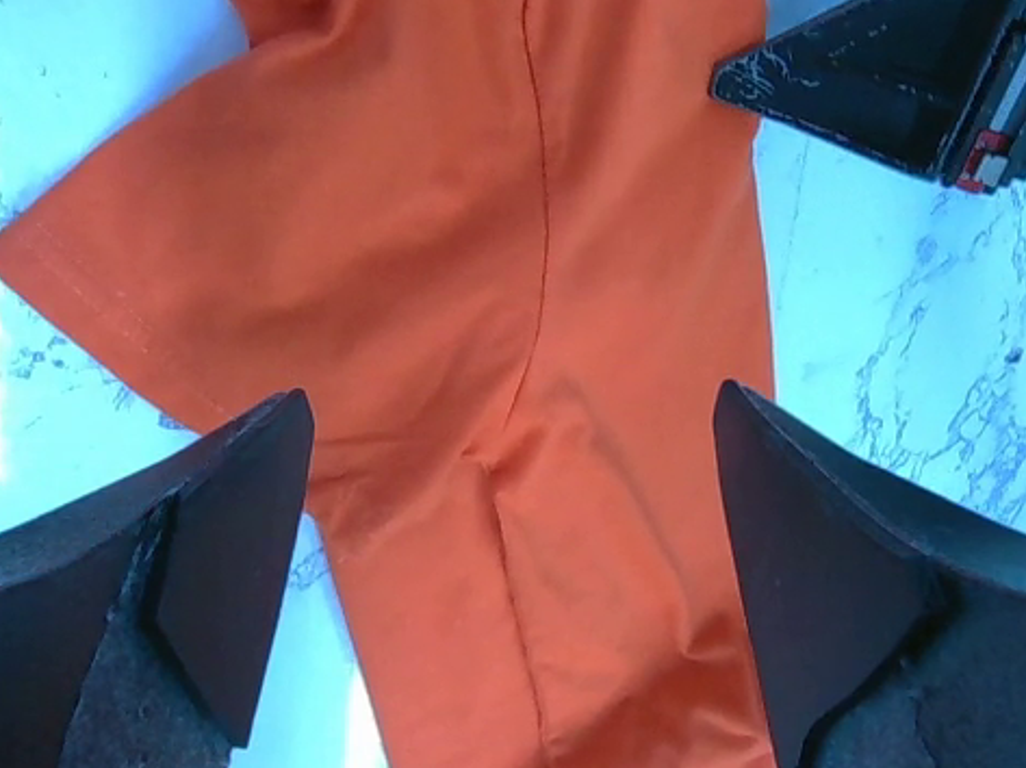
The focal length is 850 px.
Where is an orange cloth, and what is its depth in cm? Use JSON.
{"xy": [454, 209], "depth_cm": 27.9}
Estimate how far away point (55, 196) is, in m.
0.240
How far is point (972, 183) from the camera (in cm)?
26.0
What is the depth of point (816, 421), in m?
0.387
